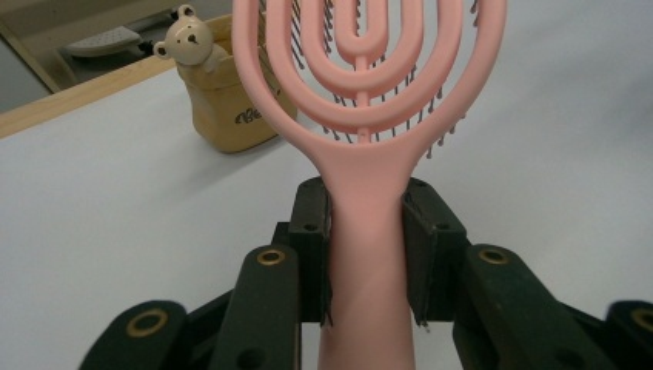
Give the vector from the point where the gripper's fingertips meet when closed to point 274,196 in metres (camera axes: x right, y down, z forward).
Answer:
(-0.046, 0.001, 0.123)

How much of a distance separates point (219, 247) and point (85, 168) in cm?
15.6

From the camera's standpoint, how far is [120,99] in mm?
338

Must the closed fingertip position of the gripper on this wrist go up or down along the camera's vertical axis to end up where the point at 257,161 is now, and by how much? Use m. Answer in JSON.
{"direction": "up", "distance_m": 0.026}

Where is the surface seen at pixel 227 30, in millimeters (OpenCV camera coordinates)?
(-77, -120, 258)

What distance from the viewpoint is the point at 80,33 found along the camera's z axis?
3.764 feet

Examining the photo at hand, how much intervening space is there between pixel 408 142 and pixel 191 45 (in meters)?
0.167

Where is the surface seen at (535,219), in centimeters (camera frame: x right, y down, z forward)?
(12.8, 2.1, 20.4)

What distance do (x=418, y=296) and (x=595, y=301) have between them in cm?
15.8

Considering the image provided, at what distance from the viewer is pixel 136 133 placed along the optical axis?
0.300 metres

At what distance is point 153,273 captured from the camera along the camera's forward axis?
20.8 cm

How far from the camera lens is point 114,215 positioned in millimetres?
241

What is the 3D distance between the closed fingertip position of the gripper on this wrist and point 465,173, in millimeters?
148

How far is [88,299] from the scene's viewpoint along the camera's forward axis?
201 mm

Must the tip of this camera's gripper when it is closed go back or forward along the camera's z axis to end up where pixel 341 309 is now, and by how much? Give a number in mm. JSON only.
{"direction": "back", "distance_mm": 33}

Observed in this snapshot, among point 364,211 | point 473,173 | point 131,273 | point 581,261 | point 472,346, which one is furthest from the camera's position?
point 473,173

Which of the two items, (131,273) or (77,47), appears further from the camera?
(77,47)

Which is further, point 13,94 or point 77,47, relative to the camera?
point 77,47

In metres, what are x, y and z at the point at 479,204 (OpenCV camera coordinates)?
(0.098, 0.012, 0.215)

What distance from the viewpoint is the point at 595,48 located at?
0.309 m

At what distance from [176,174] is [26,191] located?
12.4 centimetres

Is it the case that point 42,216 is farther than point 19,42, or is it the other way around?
point 19,42

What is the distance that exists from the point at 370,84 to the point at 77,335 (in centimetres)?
21.5

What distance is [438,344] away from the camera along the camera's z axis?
165mm

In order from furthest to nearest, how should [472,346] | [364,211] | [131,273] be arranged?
1. [131,273]
2. [364,211]
3. [472,346]

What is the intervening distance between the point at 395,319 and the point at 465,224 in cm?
14.7

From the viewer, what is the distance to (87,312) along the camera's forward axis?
7.69 inches
